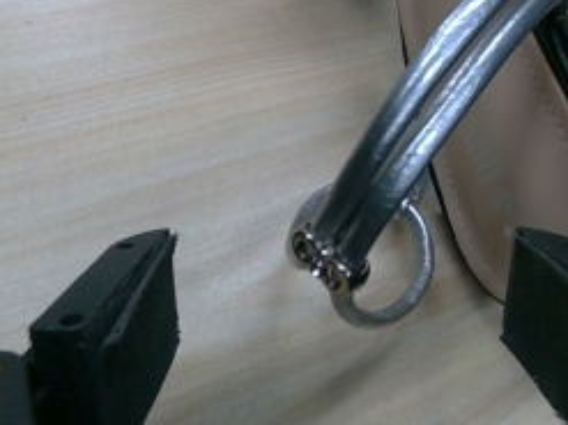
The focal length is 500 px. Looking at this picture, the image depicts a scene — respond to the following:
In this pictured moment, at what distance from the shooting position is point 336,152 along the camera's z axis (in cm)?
17.2

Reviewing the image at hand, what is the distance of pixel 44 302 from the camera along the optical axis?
0.432ft

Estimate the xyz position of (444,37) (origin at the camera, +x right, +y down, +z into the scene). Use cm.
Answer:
(3.1, -3.3, 9.4)

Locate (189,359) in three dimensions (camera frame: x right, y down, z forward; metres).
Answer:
(-0.024, 0.038, 0.130)

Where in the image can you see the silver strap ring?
(380, 281)

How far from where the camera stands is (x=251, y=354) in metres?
0.133

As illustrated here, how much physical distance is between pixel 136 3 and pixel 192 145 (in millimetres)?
68

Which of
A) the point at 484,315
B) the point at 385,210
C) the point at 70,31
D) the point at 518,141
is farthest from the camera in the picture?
the point at 70,31

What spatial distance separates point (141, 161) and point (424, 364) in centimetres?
10.4

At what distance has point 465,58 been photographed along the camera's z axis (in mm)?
95

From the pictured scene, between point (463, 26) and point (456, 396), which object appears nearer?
point (463, 26)

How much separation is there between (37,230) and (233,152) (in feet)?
0.204

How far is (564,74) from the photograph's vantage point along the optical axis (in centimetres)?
11.1

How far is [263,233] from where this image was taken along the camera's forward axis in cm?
15.2

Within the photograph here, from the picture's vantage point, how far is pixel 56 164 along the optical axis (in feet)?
0.497

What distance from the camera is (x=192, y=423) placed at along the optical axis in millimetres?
123

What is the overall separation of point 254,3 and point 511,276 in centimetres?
15.5

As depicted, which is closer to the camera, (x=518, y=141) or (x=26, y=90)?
(x=518, y=141)
